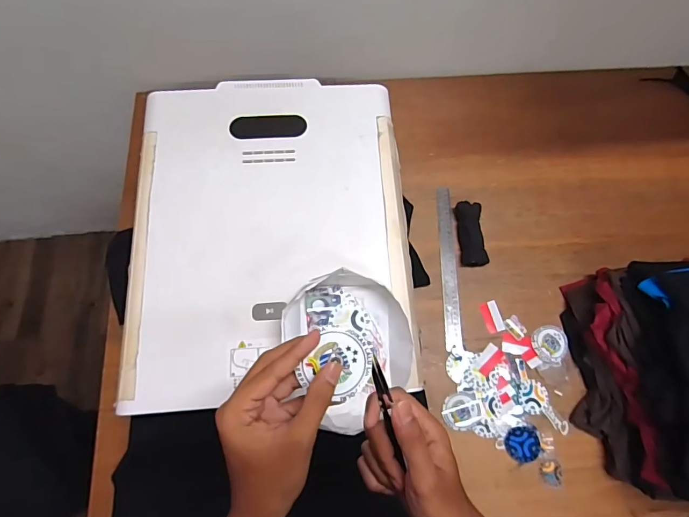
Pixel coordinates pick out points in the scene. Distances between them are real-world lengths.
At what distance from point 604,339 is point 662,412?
0.406ft

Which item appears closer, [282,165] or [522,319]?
[282,165]

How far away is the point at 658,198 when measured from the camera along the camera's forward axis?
2.747 ft

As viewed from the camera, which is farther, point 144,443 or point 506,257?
point 506,257

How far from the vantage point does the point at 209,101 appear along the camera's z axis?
0.685 metres

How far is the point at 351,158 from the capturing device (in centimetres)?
65.3

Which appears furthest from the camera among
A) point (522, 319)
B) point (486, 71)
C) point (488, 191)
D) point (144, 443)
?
point (486, 71)

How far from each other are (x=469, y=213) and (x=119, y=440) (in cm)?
71.5

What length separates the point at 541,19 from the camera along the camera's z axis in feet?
2.937

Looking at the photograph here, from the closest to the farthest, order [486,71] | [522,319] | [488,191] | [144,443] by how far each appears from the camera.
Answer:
[144,443], [522,319], [488,191], [486,71]

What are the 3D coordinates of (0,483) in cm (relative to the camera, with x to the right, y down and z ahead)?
(-72.4, 47.3, 89.0)

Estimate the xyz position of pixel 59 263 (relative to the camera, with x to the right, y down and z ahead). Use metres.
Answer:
(-1.093, 0.019, 1.607)

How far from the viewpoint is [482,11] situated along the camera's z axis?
91.4 centimetres

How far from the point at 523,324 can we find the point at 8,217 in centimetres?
189.7

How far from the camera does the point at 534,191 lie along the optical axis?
0.833 metres

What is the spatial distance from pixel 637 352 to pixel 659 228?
32.4cm

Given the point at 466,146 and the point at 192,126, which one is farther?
the point at 466,146

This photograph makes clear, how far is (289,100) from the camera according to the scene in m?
0.689

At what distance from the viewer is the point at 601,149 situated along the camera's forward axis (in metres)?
0.877

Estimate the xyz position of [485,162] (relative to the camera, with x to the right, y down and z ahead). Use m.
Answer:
(0.296, -0.203, 0.860)

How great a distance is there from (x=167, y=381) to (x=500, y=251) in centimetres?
59.8

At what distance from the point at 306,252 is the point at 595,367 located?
526mm

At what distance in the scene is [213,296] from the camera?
0.584 metres
